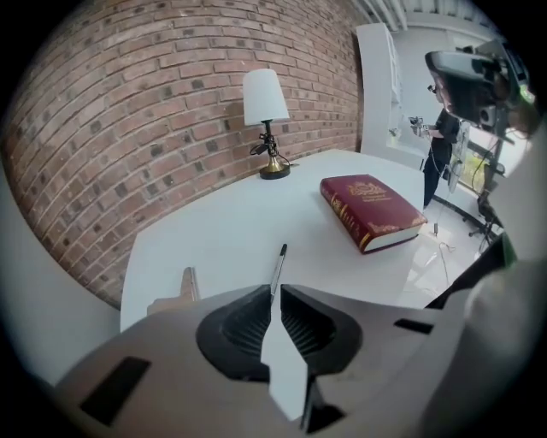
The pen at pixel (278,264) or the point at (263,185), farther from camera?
I think the point at (263,185).
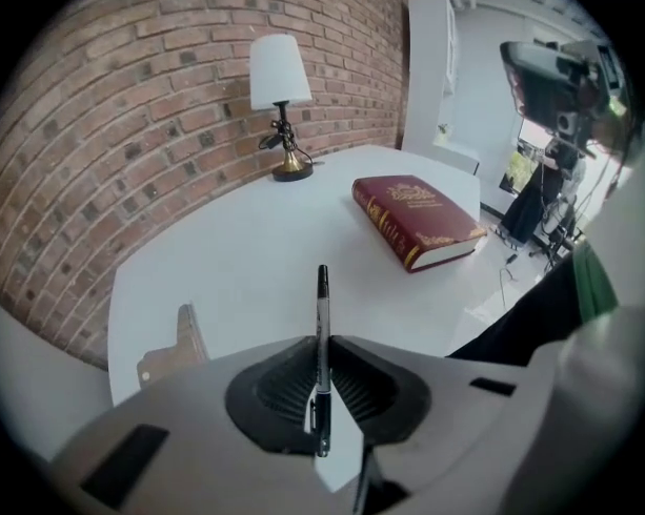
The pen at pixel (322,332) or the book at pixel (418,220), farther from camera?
I think the book.
